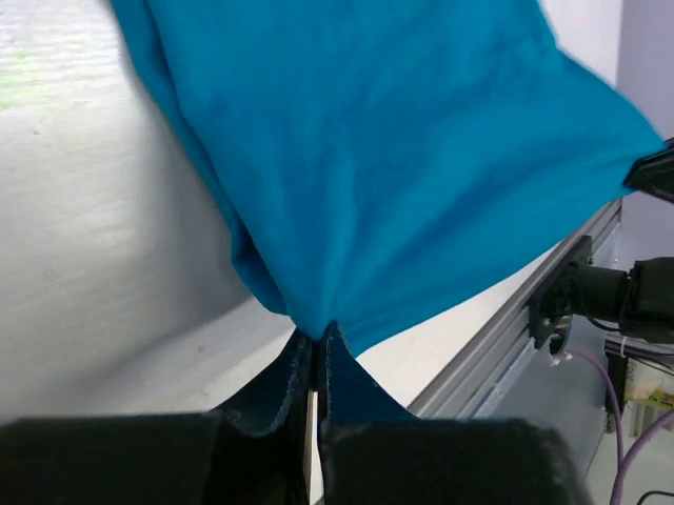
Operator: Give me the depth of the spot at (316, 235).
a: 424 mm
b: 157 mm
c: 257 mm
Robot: b
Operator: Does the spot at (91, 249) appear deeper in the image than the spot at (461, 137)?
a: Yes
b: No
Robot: b
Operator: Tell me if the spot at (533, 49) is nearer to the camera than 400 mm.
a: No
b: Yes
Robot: b
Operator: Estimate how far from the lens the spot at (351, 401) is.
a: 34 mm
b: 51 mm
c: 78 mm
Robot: c
